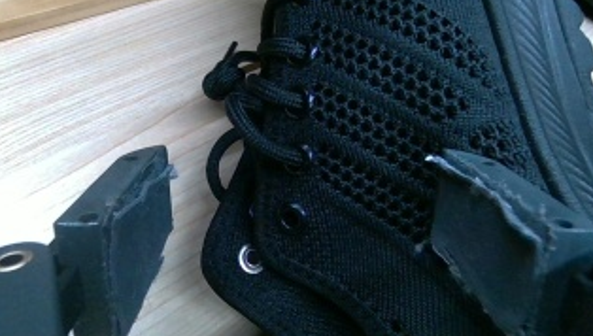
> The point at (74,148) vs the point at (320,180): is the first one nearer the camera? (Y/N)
N
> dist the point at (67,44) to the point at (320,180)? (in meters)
The Euclidean distance from the point at (67,44) to the point at (320,180) measures 0.153 m.
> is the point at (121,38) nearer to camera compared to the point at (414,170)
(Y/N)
N
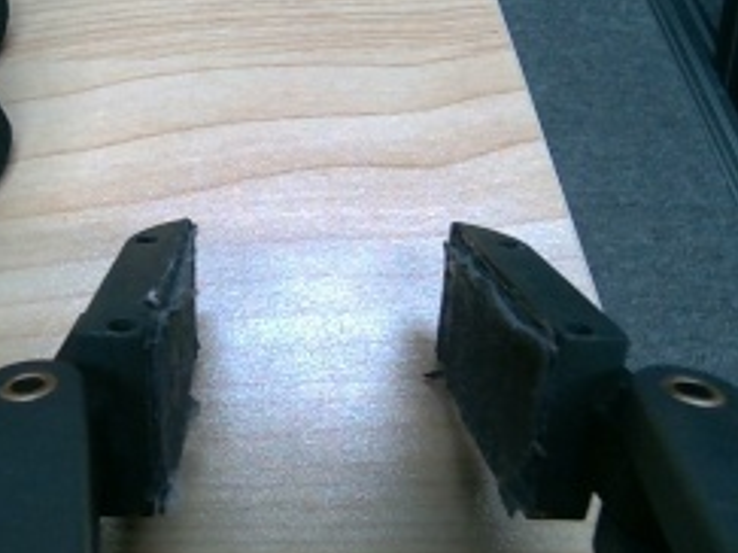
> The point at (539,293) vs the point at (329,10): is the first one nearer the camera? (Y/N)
Y
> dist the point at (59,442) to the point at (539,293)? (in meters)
The Euclidean distance from the point at (59,442) to the point at (539,293) measures 0.055 m.
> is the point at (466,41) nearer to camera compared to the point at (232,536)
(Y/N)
N
